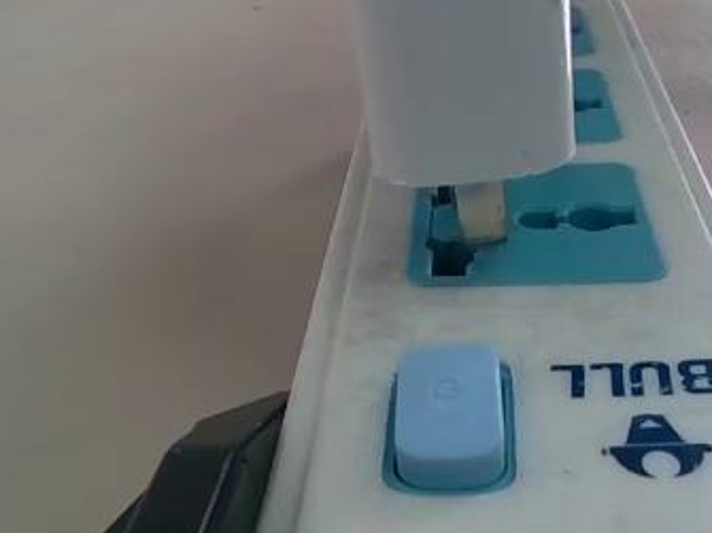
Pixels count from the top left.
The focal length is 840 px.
How wide is the blue switch near 451,421, for grasping purposes?
0.5 inches
How far apart, point to point, are the white charger near 453,5 and the socket near 536,241?
A: 0.8 inches
B: 1.6 inches
B
